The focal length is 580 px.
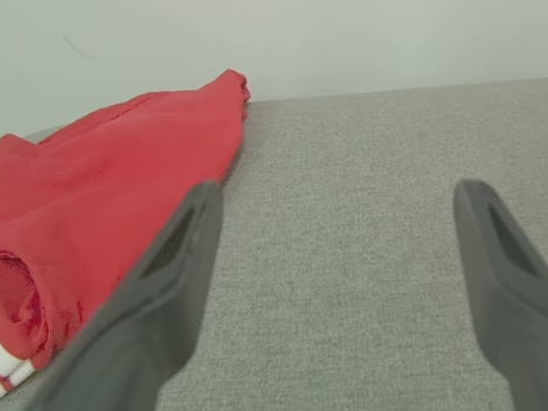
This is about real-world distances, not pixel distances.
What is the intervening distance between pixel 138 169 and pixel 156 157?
0.57 inches

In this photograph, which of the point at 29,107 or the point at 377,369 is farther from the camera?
the point at 29,107

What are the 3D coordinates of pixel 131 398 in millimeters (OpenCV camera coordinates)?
(-17, 24, 73)

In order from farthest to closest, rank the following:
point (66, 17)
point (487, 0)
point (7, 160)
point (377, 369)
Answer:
point (66, 17)
point (487, 0)
point (7, 160)
point (377, 369)

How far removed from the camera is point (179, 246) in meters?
0.094

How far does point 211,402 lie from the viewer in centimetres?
23.0

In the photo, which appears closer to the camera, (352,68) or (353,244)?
(353,244)

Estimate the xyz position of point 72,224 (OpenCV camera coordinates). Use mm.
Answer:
(-100, 9, 299)

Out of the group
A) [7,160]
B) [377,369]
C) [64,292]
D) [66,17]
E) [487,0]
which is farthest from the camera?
[66,17]

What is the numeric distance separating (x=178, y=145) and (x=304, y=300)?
0.488 feet

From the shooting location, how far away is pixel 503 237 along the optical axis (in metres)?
0.091

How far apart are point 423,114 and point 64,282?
0.857ft

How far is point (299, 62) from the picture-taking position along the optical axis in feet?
2.076

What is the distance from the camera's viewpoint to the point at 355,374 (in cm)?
22.6

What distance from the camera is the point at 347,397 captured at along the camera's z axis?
0.722 ft

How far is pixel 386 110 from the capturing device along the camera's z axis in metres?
0.422

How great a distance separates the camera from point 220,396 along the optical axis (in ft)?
0.760

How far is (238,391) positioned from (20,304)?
108 mm

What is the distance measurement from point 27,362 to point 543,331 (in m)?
0.231

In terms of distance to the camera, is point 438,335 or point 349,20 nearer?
point 438,335

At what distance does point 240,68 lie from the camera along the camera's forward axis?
2.114 feet

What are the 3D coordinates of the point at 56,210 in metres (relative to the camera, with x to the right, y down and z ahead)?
(-0.110, 0.002, 0.306)

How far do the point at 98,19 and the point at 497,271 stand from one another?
2.078ft
